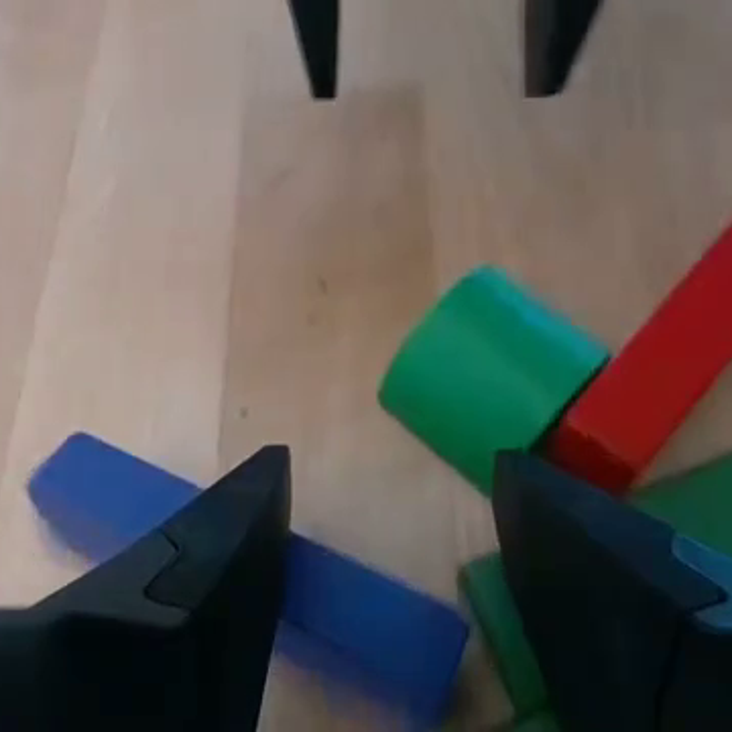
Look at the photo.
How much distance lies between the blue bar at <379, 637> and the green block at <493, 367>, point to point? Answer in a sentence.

Between the blue bar at <379, 637> and the green block at <493, 367>, the distance is 2.0 inches.

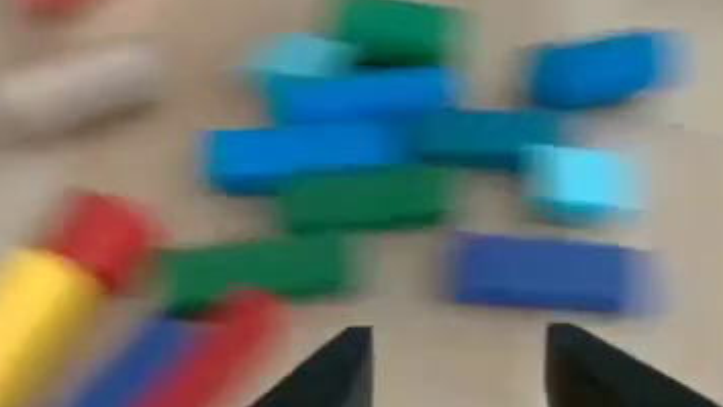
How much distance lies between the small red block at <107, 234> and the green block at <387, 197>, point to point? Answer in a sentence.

Between the small red block at <107, 234> and the green block at <387, 197>, the distance is 4.1 inches.

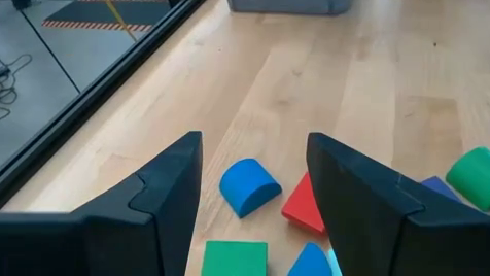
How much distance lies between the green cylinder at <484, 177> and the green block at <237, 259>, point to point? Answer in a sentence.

Between the green cylinder at <484, 177> and the green block at <237, 259>, the distance is 6.5 inches.

